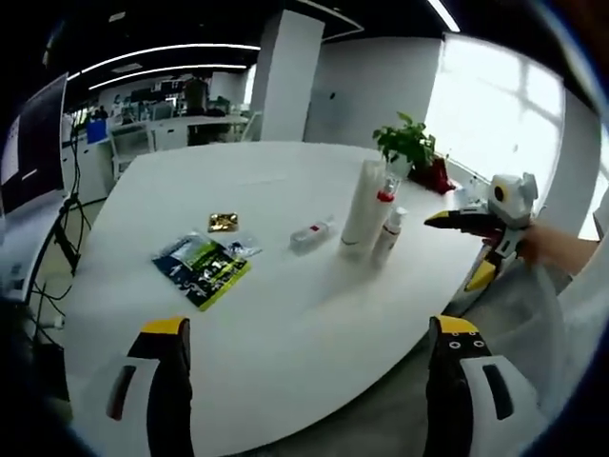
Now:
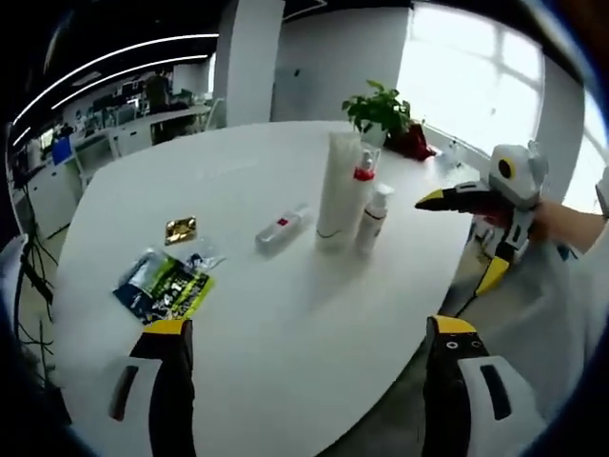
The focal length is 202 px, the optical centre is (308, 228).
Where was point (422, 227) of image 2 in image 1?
[432, 250]
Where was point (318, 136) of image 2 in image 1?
[349, 162]
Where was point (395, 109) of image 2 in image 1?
[421, 142]
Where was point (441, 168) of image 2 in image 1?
[459, 202]
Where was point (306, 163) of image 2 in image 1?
[336, 184]
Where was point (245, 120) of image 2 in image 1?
[279, 136]
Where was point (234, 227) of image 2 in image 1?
[271, 227]
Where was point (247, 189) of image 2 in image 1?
[284, 199]
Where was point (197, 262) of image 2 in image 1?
[237, 249]
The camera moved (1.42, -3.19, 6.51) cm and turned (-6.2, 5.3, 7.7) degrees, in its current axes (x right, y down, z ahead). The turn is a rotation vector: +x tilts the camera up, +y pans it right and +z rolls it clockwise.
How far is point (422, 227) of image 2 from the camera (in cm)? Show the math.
In image 1: (432, 250)
Lens distortion: too large to triangulate
Estimated depth ≈ 42.5 cm
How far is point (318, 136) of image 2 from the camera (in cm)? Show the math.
In image 1: (349, 162)
Lens distortion: too large to triangulate
Estimated depth ≈ 93.5 cm
